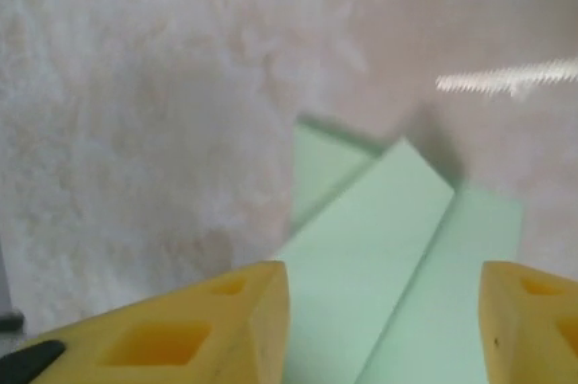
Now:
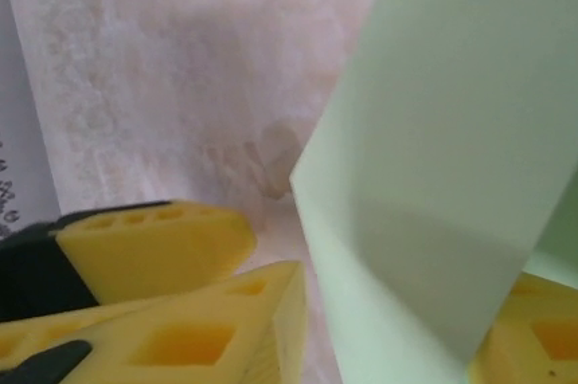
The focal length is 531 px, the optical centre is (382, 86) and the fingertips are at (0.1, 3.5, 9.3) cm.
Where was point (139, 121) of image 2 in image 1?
[104, 219]
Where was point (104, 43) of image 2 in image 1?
[75, 154]
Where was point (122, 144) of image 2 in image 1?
[86, 236]
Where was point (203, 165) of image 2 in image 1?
[161, 256]
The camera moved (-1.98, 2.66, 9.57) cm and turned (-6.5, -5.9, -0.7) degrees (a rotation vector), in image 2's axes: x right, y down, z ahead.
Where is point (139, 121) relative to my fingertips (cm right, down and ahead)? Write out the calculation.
Match in image 1: (104, 219)
Lens distortion: small
Corrected for the turn = (104, 219) rotated by (6.5, 5.9, 0.7) degrees = (174, 149)
Parallax in x = 174 − 139 = 35 px
Pixels from centre = 174 − 382 = -208 px
Depth = (focal length × move right − pixels from centre × move ahead) / parallax = (531 × (-1.98) − (-208) × 9.57) / 35 = (-1051.38 − (-1990.56)) / 35 = 939.18 / 35 = 26.8 cm
Right of the camera = (x − centre x) × depth / focal length = (139 − 382) × 26.8 / 531 = -12.3 cm
Down from the camera = (y − centre y) × depth / focal length = (121 − 86) × 26.8 / 531 = 1.8 cm
Offset = (right, down, depth) − fingertips = (-12.3, 1.8, 26.8) − (0.1, 3.5, 9.3) = (-12.4, -1.7, 17.5) cm
Between the fingers? no
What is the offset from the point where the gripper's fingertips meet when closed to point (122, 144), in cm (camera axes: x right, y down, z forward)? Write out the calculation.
Match in image 1: (86, 236)
Lens distortion: small, but there's too little parallax to triangulate reliably
Depth by eye ≈ 31.0 cm
Right of the camera = (x − centre x) × depth / focal length = (122 − 382) × 31.0 / 531 = -15.2 cm
Down from the camera = (y − centre y) × depth / focal length = (144 − 86) × 31.0 / 531 = 3.4 cm
Offset = (right, down, depth) − fingertips = (-15.2, 3.4, 31.0) − (0.1, 3.5, 9.3) = (-15.3, -0.1, 21.7) cm
Between the fingers? no
